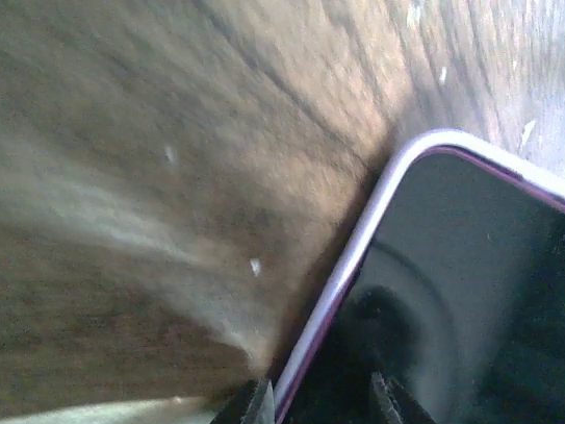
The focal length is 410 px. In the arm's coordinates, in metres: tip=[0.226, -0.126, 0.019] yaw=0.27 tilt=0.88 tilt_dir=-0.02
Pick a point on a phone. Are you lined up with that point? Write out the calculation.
Phone: at (482, 287)
Spot straight below the gripper: (302, 388)
Gap right in the picture ≈ 0.044 m
Gap up in the picture ≈ 0.015 m
Picture right, in the arm's axes = (cos(yaw), sin(yaw)) = (cos(0.27), sin(0.27)) = (0.964, 0.267)
Picture up, in the arm's axes = (-sin(yaw), cos(yaw)) = (-0.267, 0.964)
Move = gap right · picture right + gap up · picture up = 0.044 · (0.964, 0.267) + 0.015 · (-0.267, 0.964) = (0.038, 0.026) m
New position = tip + move = (0.226, -0.126) + (0.038, 0.026) = (0.264, -0.100) m
Length of the move = √(0.038² + 0.026²) = 0.046 m
Lined up (within 0.02 m)? 0.046 ≥ 0.02, so no
